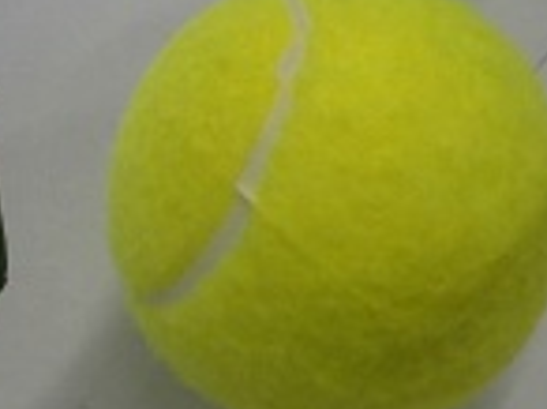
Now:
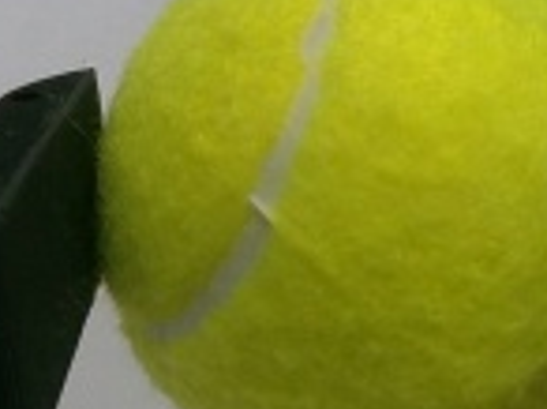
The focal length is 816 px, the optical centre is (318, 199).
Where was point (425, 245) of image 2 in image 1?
moved
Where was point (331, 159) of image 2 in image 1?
moved
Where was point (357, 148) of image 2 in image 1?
moved
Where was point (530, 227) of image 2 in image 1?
moved
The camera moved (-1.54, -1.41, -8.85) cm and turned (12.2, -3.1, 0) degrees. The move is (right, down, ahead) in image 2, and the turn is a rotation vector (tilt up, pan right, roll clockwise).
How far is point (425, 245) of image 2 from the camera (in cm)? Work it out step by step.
Match in image 1: it moved, so can't triangulate
Depth: about 8.0 cm
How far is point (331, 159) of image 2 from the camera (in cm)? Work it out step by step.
Match in image 1: it moved, so can't triangulate
Depth: about 8.1 cm
